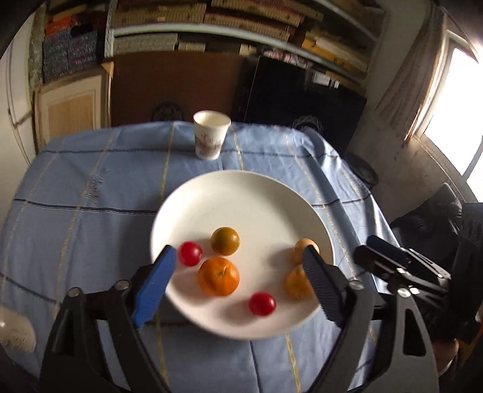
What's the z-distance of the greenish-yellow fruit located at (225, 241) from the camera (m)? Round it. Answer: 0.22 m
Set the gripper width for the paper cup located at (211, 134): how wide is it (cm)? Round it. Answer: 6 cm
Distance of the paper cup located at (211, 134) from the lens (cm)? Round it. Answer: 33 cm
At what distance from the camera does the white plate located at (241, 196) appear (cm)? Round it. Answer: 31 cm
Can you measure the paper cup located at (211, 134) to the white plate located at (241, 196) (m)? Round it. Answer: 0.13 m
